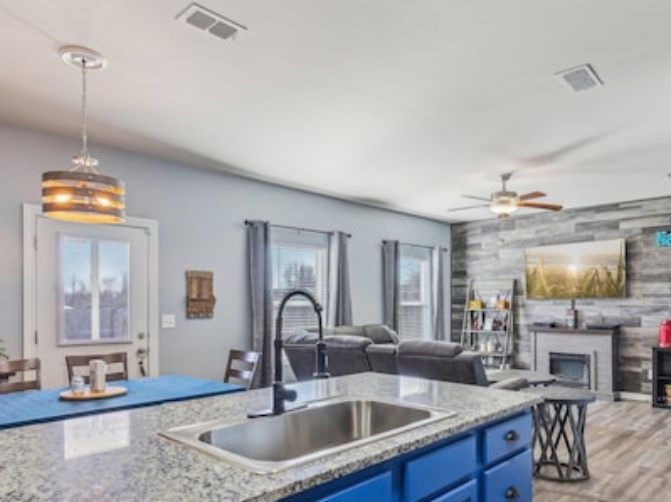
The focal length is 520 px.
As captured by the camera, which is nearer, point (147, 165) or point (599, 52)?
point (599, 52)

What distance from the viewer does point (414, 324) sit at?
8235 mm

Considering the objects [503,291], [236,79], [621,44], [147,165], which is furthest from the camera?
[503,291]

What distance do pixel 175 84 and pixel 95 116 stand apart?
0.97 metres

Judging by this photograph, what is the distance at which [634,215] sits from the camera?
6.92 meters

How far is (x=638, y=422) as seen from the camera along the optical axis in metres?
5.34

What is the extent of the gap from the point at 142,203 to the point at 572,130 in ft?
12.7

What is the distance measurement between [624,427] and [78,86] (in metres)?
5.67

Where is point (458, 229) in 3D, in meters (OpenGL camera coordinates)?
(2.14, 0.36, -9.02)

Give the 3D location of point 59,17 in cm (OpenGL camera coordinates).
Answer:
(-133, 113, -274)

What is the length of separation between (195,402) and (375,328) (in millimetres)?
4755

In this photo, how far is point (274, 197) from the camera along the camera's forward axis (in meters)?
6.25

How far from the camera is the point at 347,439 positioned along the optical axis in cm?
211

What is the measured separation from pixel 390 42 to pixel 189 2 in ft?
3.39

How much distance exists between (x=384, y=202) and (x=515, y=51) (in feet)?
14.2

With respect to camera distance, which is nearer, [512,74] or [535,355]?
[512,74]

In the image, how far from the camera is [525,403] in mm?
2036

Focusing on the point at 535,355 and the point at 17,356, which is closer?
the point at 17,356

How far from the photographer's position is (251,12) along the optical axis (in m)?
2.67

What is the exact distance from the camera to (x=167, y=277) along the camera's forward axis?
519cm

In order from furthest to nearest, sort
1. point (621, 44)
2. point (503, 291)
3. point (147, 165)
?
1. point (503, 291)
2. point (147, 165)
3. point (621, 44)

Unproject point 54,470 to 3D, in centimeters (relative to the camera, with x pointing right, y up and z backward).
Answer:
(-70, -55, -133)

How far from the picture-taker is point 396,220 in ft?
26.1
